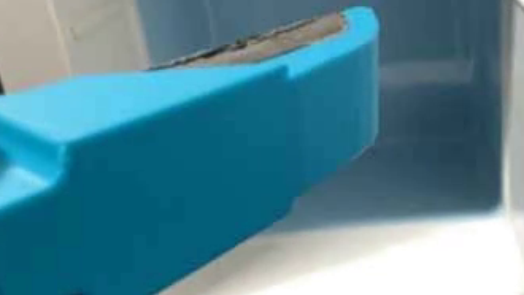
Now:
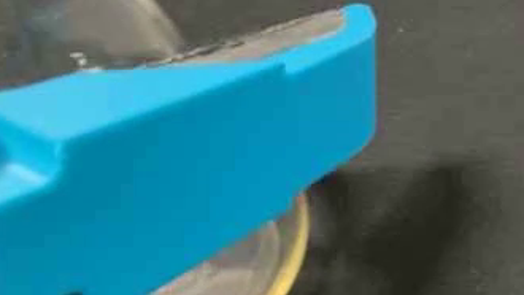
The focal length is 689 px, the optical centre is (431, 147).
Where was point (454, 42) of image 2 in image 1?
out of view
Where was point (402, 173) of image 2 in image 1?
out of view
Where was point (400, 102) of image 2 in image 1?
out of view
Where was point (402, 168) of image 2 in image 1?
out of view
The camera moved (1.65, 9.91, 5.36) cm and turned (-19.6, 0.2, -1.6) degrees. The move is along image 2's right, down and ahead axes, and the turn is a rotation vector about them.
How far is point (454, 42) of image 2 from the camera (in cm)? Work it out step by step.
Same point in image 1: out of view, so can't triangulate
Depth ≈ 27.2 cm
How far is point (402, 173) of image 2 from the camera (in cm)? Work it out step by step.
Same point in image 1: out of view, so can't triangulate
Depth ≈ 22.4 cm
